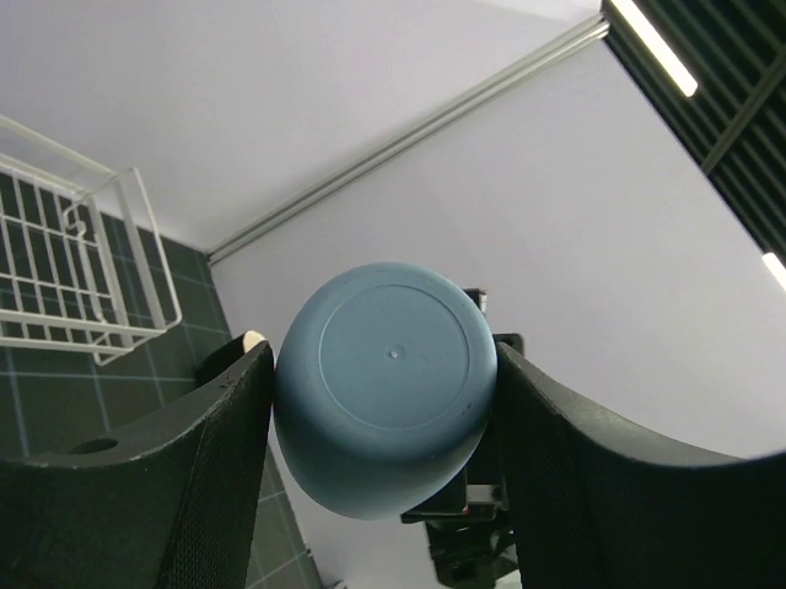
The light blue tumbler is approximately 54 mm in width.
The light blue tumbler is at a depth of 117 mm.
